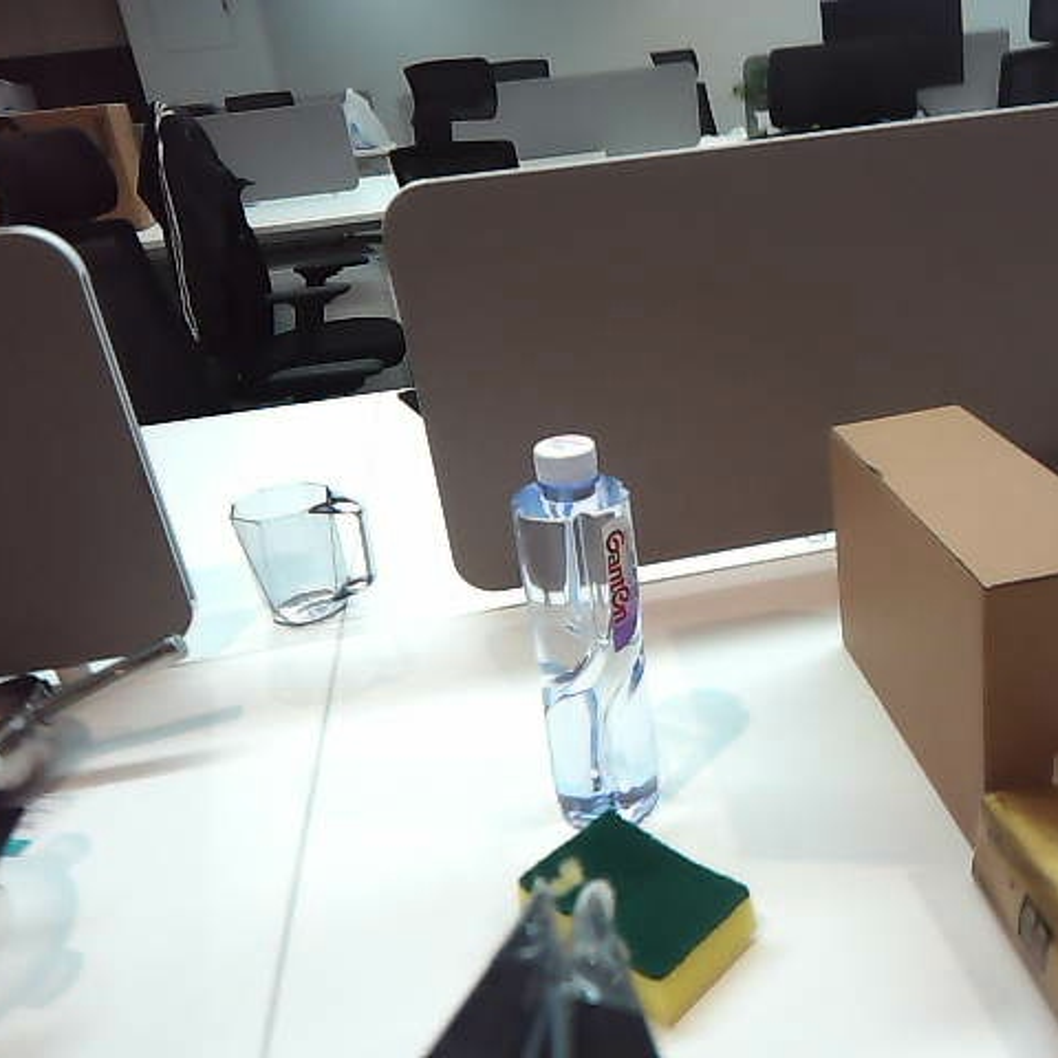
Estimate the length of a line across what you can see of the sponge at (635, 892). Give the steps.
Real span ≈ 10.4 cm
Edge pixels: (576, 838), (721, 973)
Span in the image = √((721 − 576)² + (973 − 838)²) = 198 px
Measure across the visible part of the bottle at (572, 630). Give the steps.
Real span ≈ 5.9 cm
Edge pixels: (533, 635), (640, 623)
Span in the image = √((640 − 533)² + (635 − 623)²) = 108 px
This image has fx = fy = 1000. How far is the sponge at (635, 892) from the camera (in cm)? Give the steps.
Depth = focal length × real span ÷ span in the image = 1000 × 10.4 ÷ 198 = 52.5 cm
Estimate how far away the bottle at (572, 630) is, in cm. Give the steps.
Depth = focal length × real span ÷ span in the image = 1000 × 5.9 ÷ 108 = 54.6 cm
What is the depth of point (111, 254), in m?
1.946
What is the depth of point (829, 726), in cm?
66.1
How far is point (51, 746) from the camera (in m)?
0.694
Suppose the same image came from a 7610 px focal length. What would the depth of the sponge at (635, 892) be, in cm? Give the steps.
Depth = focal length × real span ÷ span in the image = 7610 × 10.4 ÷ 198 = 399.7 cm
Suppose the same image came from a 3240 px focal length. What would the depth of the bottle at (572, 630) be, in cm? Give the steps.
Depth = focal length × real span ÷ span in the image = 3240 × 5.9 ÷ 108 = 177.0 cm
